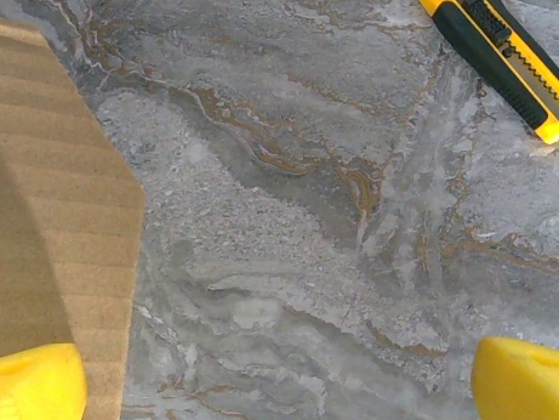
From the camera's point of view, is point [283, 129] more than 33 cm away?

No.

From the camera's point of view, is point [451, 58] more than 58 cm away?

No.

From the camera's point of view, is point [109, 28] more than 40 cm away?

No.

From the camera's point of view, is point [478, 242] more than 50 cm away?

No.

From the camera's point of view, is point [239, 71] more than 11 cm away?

Yes.

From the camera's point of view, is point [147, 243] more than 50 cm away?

No.

